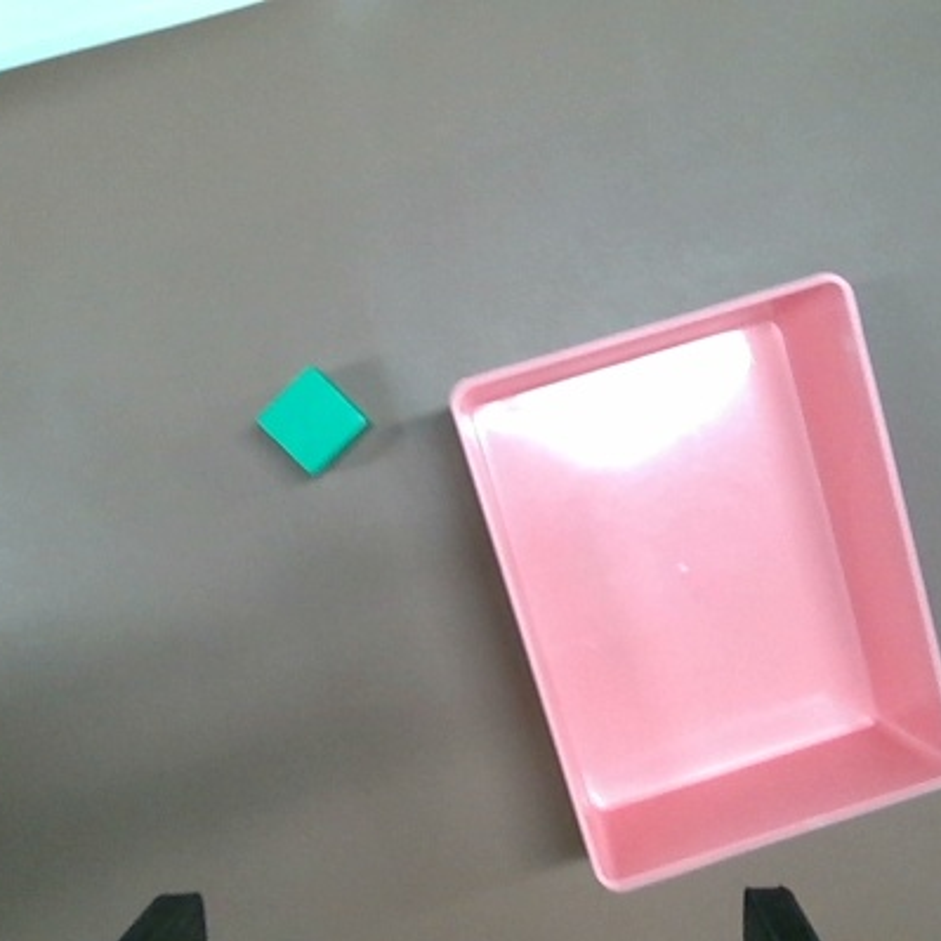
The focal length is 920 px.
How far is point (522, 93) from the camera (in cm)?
58.8
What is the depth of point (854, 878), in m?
0.675
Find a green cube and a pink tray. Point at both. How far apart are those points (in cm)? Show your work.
Green cube: at (312, 418), depth ≈ 55.7 cm
Pink tray: at (685, 477), depth ≈ 62.7 cm
Gap in the image plane ≈ 24.1 cm
Depth gap = 62.7 - 55.7 = 7.0 cm
Straight-line distance = √(gap in the image plane² + depth gap²) = √(24.1² + 7.0²) = 25.1 cm
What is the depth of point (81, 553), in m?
0.607
